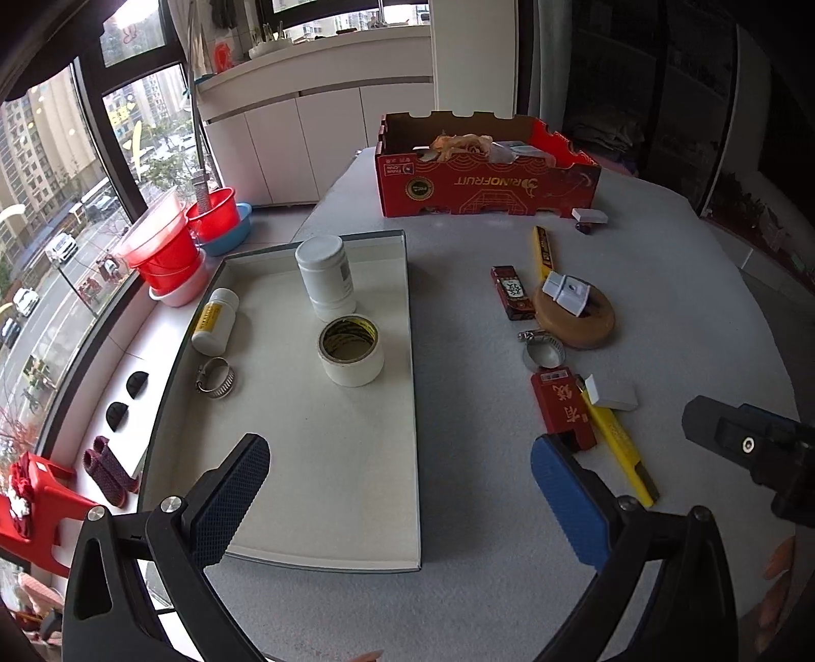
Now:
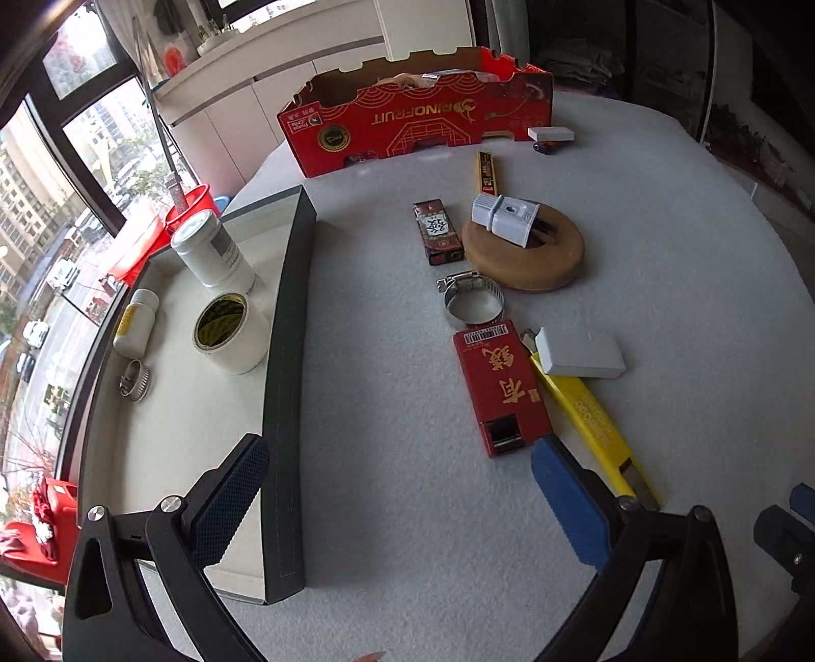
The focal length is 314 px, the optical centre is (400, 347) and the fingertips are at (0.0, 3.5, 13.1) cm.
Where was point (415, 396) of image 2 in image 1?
[505, 416]
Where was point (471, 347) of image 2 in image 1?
[545, 383]
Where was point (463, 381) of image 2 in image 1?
[537, 406]
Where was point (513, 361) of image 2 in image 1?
[571, 395]
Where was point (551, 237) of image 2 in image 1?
[595, 311]
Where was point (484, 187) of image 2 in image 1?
[544, 261]
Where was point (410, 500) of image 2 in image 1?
[504, 492]
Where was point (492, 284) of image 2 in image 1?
[556, 341]
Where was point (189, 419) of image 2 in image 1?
[296, 422]
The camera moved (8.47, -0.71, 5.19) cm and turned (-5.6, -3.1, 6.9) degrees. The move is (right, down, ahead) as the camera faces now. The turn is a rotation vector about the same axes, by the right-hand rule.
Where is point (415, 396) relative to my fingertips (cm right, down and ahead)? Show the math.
Match in image 1: (505, 416)
Lens distortion: too large to triangulate
Estimated depth ≈ 16.1 cm
Right of the camera = (x − centre x) × depth ÷ focal length = (415 − 400) × 16.1 ÷ 314 = 0.8 cm
Down from the camera = (y − centre y) × depth ÷ focal length = (396 − 347) × 16.1 ÷ 314 = 2.5 cm
Offset = (right, down, depth) − fingertips = (0.8, 2.5, 16.1) − (0.0, 3.5, 13.1) = (0.8, -1.0, 3.0) cm
Is that point where the fingertips would close? no
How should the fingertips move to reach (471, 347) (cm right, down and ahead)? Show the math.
Match in image 1: (545, 383)
Lens distortion: too large to triangulate
Estimated depth ≈ 15.8 cm
Right of the camera = (x − centre x) × depth ÷ focal length = (471 − 400) × 15.8 ÷ 314 = 3.6 cm
Down from the camera = (y − centre y) × depth ÷ focal length = (347 − 347) × 15.8 ÷ 314 = 0.0 cm
Offset = (right, down, depth) − fingertips = (3.6, 0.0, 15.8) − (0.0, 3.5, 13.1) = (3.6, -3.5, 2.7) cm
Is that point where the fingertips would close? no
